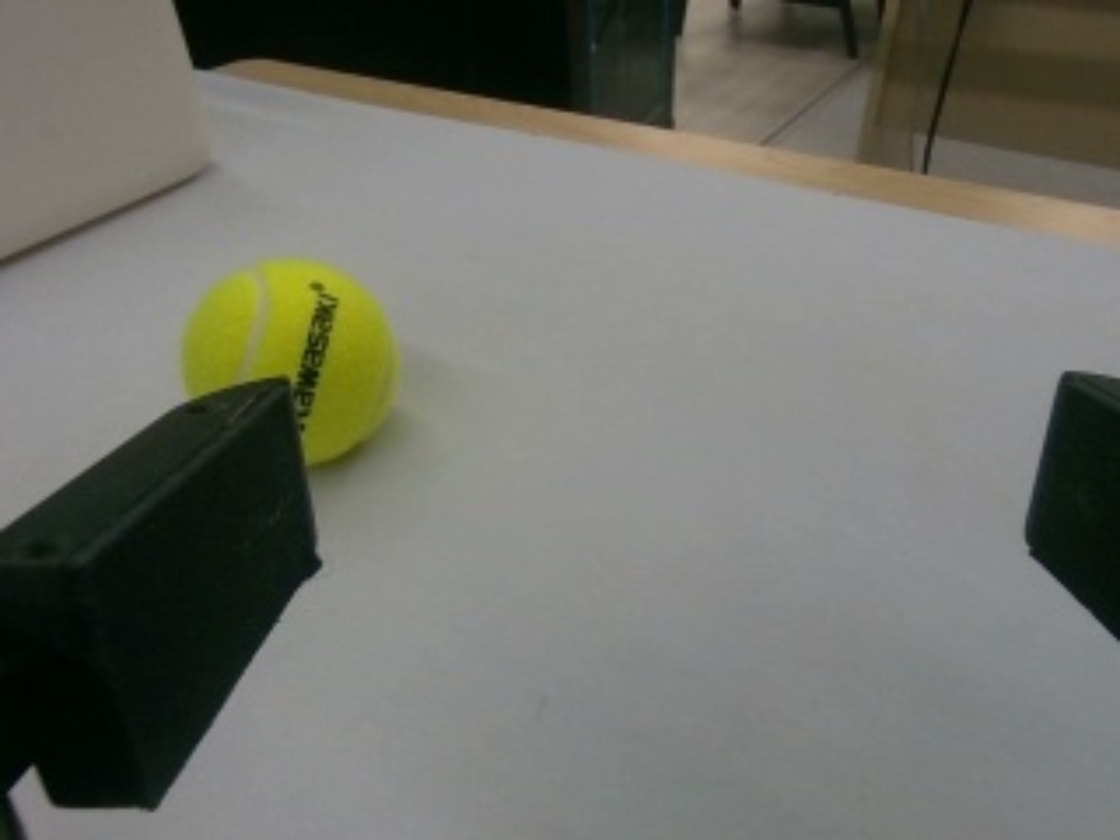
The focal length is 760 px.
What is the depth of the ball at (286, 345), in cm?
22.1
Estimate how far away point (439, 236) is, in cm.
38.7
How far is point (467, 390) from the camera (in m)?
0.289
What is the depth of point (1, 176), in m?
0.350
